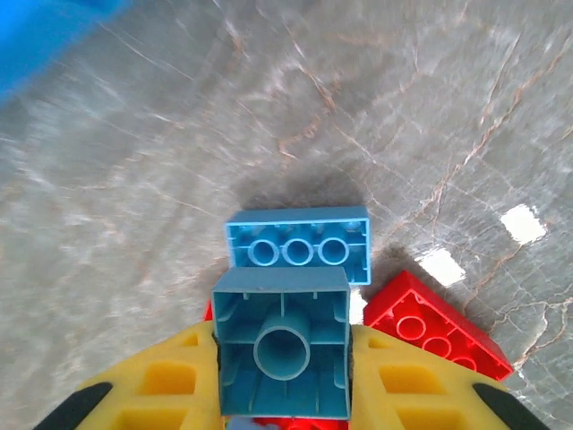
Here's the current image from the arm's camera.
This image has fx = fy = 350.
Input: Checking: how far is pixel (364, 82) from my camera right now?
[1] 30 cm
[2] 8 cm
[3] 15 cm
[4] 4 cm
Output: 3
Input: So how far away from us is the blue brick seen at (283, 339) in this picture?
[1] 5 cm
[2] 9 cm
Output: 2
Input: Depth reading at pixel (551, 413)?
[1] 67 cm
[2] 35 cm
[3] 19 cm
[4] 125 cm
Output: 3
Input: does pixel (98, 353) sit further than 10 cm away from the lens
[1] Yes
[2] No
Output: 1
Input: Need depth of pixel (21, 365) from the camera.
[1] 13 cm
[2] 24 cm
Output: 2
Input: Report the point-to-point distance between pixel (98, 353) and the blue brick seen at (283, 339).
[1] 11 cm
[2] 19 cm
Output: 2
Input: How far into the scene is pixel (260, 228), counting from the camera?
[1] 71 cm
[2] 44 cm
[3] 16 cm
[4] 27 cm
Output: 3
Input: Along the viewing direction, how far away is pixel (420, 176)?
[1] 10 cm
[2] 4 cm
[3] 16 cm
[4] 7 cm
Output: 3
